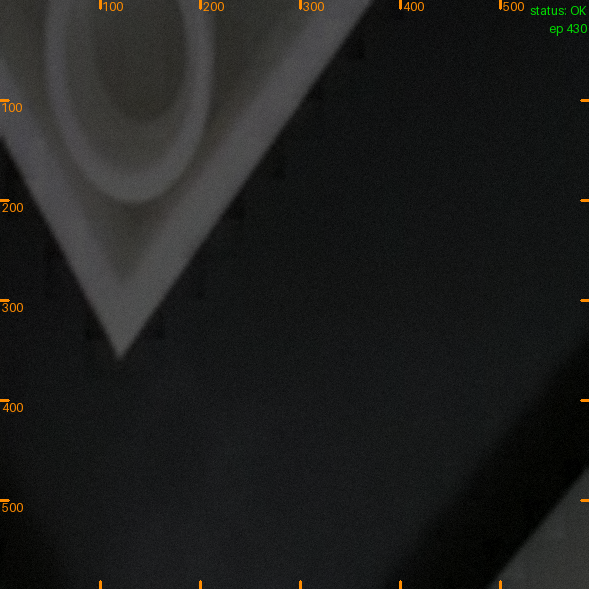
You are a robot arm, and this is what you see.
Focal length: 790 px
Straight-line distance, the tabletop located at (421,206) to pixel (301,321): 33 millimeters.
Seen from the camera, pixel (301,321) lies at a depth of 195 millimeters.
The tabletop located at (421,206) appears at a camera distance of 193 millimeters.
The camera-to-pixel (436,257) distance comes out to 196 millimeters.
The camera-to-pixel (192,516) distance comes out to 202 millimeters.
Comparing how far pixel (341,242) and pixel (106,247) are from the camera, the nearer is pixel (106,247).
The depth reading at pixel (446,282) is 198 millimeters.
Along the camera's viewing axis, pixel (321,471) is 203 millimeters out.
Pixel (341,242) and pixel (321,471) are 35 millimeters apart.
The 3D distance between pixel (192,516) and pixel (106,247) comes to 59 millimeters.
